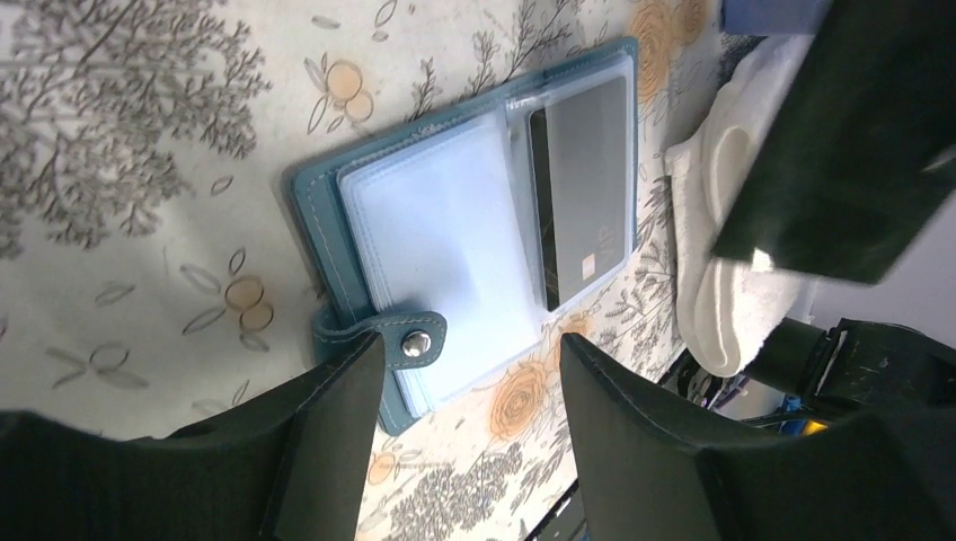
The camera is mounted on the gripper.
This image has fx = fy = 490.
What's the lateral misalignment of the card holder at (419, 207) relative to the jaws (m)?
It comes to 0.016 m to the left.
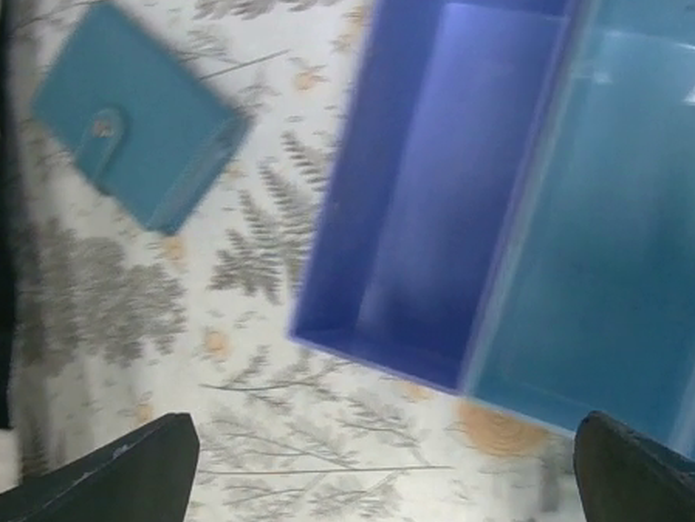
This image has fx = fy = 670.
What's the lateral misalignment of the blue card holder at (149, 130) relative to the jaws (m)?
It comes to 0.118 m to the left.
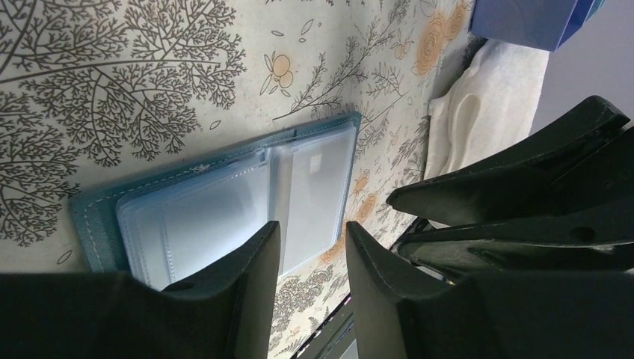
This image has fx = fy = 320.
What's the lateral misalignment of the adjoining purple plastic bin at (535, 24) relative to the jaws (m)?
It comes to 0.172 m to the right.
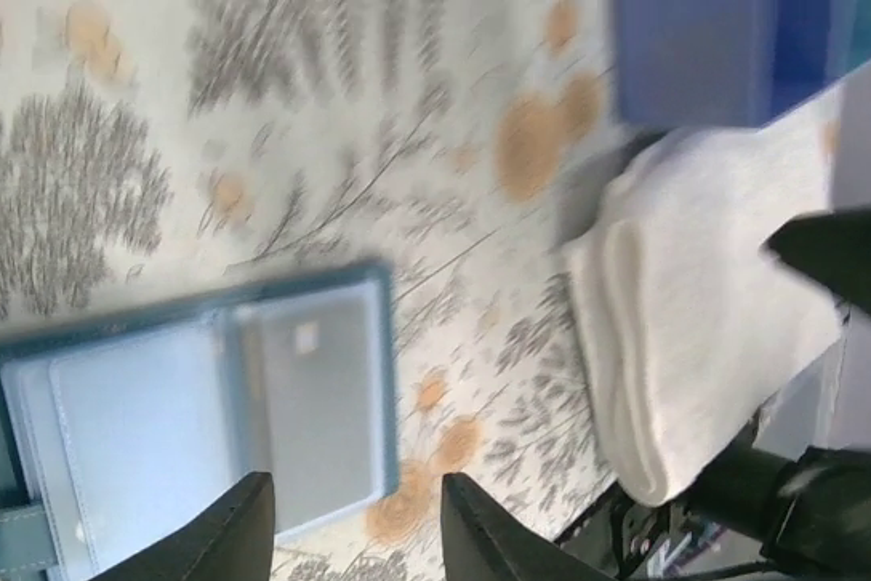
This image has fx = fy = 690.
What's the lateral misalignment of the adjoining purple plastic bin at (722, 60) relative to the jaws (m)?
It comes to 0.155 m to the right.
